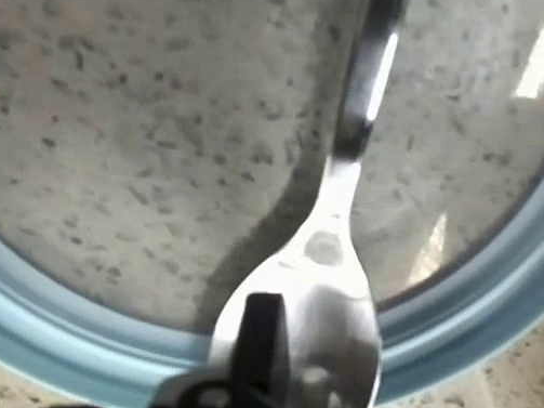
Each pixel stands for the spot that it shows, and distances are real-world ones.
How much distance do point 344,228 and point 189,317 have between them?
0.148 ft

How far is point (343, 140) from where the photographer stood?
0.180m

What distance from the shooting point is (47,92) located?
18.1 centimetres

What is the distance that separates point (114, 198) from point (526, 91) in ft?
0.322

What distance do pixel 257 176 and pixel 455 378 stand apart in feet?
0.238

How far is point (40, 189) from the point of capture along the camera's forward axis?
18.8 cm

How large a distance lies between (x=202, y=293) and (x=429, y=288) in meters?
0.056

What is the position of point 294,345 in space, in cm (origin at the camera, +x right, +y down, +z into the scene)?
(0.5, 3.3, 18.3)

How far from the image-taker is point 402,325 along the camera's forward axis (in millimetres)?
196

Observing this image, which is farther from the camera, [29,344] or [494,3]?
[29,344]

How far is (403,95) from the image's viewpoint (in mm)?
180

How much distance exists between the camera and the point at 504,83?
0.179m

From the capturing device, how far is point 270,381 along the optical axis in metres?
0.127

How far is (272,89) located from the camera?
180mm

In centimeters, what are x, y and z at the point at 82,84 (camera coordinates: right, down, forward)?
(-4.1, -2.6, 18.0)

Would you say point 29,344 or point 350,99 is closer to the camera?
point 350,99

